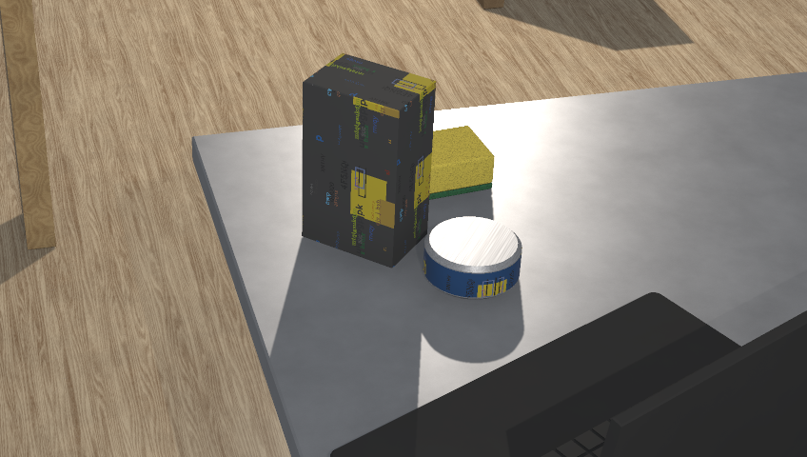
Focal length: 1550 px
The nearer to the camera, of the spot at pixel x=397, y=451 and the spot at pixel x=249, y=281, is the spot at pixel x=397, y=451.
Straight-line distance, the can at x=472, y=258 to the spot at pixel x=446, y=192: 0.16 m.
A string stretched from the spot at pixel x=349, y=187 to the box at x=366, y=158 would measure 0.04 m.
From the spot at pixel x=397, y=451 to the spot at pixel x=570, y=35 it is 2.52 m.
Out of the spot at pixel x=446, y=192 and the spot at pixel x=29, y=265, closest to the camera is the spot at pixel x=446, y=192.
